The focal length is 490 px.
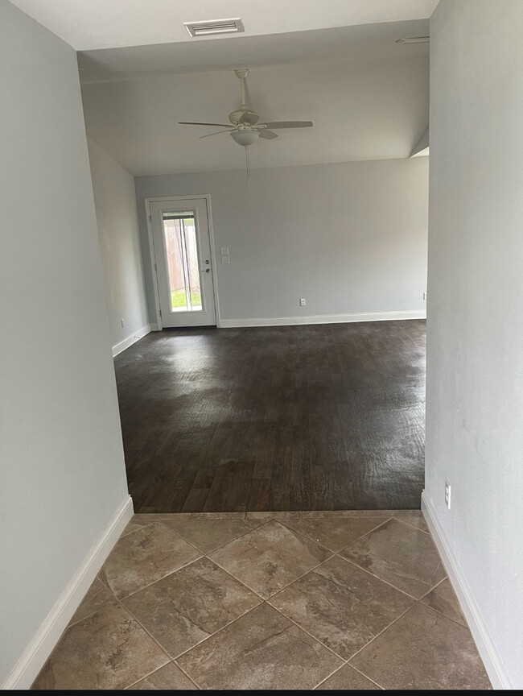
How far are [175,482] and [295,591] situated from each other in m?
1.25

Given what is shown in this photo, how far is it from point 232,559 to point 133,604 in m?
0.47

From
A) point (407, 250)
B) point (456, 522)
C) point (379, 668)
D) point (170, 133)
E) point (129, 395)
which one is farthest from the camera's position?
point (407, 250)

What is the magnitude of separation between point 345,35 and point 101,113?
427 centimetres

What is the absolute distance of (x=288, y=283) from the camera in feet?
26.1

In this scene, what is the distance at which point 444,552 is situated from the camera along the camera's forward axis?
2.13 meters

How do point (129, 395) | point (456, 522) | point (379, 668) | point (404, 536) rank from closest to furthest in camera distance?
point (379, 668), point (456, 522), point (404, 536), point (129, 395)

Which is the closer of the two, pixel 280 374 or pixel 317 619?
pixel 317 619

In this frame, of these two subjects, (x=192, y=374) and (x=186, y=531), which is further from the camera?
(x=192, y=374)

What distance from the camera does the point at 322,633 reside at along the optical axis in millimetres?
1808

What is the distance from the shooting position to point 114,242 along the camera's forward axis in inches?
267

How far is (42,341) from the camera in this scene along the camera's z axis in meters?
1.85

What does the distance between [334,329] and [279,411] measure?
3.62m

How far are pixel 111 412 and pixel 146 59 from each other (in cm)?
177

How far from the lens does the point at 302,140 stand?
264 inches

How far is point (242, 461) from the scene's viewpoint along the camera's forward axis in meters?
3.31

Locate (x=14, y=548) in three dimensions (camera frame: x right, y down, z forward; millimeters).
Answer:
(-811, 655, 1618)

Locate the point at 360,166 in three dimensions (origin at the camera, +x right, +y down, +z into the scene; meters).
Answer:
(1.51, -2.76, 7.52)

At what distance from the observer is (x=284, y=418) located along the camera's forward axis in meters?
4.05

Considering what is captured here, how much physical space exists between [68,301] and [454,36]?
1.79 m

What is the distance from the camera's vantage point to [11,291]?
65.3 inches

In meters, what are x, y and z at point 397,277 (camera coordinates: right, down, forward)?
(2.17, -1.12, 7.84)

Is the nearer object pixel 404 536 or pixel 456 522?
pixel 456 522
